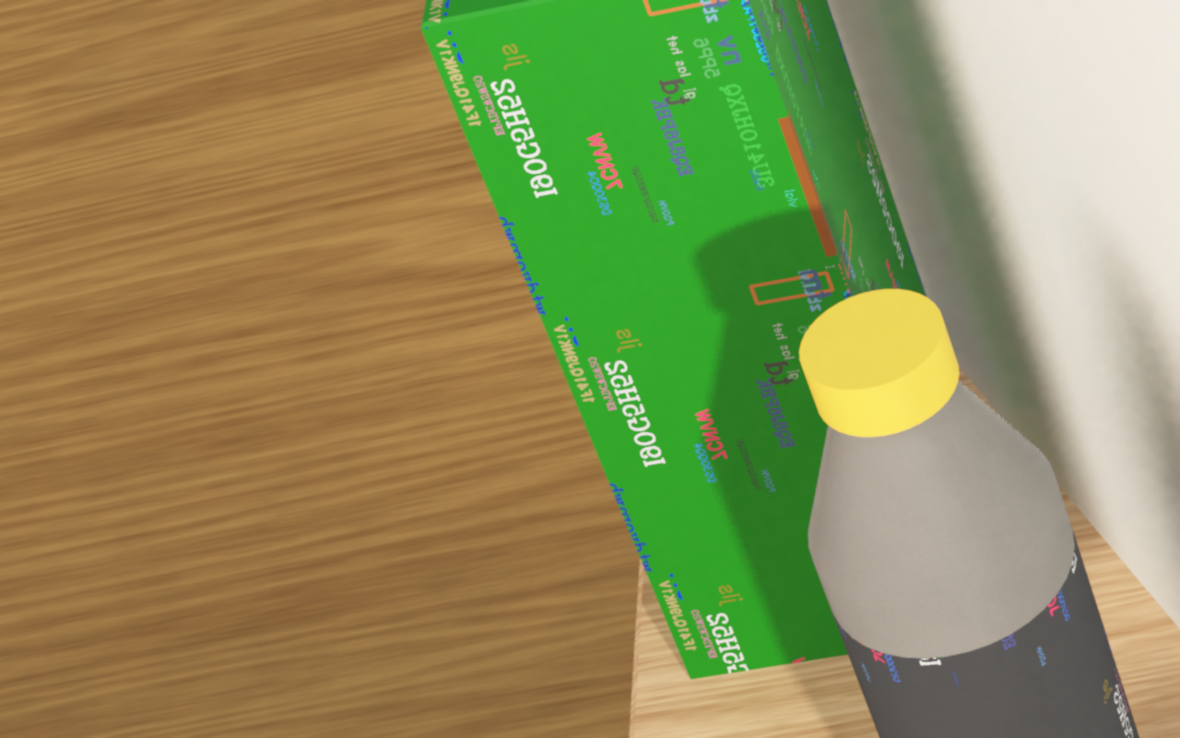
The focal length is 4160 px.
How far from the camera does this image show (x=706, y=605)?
100.1cm

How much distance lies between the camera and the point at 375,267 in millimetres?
2388

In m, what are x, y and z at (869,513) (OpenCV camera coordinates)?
(0.057, 0.029, 0.847)

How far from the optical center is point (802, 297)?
3.064ft

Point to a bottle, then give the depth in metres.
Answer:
(947, 542), 0.845 metres

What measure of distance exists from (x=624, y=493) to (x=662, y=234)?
0.080 meters

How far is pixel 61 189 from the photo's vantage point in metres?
2.546

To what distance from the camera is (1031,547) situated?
2.794ft

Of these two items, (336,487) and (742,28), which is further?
(336,487)

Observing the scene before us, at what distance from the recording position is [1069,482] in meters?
1.018

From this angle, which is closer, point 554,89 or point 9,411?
point 554,89

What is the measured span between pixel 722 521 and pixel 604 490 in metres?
1.198

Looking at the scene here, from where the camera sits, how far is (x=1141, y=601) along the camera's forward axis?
99.2cm

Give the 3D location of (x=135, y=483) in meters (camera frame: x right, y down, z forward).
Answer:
(-0.252, 0.064, 2.305)

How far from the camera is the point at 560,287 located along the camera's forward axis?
3.078ft

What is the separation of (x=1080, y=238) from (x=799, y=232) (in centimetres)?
6.7

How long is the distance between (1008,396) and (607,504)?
1139 mm

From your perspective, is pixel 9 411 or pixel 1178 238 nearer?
pixel 1178 238
